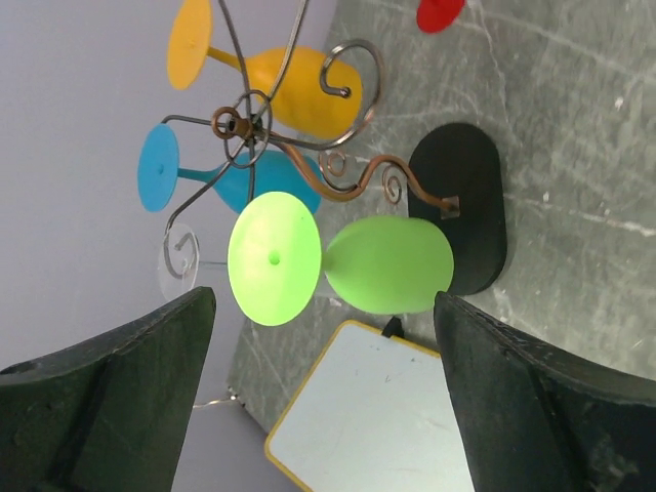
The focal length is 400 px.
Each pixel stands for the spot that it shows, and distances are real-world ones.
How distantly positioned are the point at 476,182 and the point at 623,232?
0.157 m

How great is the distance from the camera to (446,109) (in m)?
0.535

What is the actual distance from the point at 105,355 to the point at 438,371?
442 mm

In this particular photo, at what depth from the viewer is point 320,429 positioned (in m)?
0.495

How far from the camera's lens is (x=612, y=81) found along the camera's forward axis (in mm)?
406

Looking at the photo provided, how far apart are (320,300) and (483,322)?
552 millimetres

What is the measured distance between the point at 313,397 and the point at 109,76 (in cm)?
49.6

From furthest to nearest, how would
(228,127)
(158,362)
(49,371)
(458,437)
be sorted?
(458,437), (228,127), (158,362), (49,371)

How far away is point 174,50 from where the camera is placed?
33.7 cm

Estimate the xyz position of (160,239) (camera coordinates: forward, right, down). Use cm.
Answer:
(63.5, -26.4, -1.5)

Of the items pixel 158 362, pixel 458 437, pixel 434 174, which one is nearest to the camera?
pixel 158 362

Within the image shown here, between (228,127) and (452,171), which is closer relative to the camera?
(228,127)

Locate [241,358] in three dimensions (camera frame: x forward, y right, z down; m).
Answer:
(0.796, -0.170, 0.217)

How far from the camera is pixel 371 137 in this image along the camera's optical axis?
61.9 centimetres

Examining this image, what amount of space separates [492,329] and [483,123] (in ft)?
1.481

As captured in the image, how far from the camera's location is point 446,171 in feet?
1.661

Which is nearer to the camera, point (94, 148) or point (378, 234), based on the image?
point (378, 234)

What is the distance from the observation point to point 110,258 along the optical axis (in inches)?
23.26

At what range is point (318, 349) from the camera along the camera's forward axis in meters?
0.654

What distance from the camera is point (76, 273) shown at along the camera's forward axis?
0.565 meters

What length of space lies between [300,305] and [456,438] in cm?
30.3

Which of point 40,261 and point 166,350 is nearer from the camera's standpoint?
point 166,350

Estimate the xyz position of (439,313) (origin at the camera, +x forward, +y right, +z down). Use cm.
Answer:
(14.6, 4.1, 2.4)
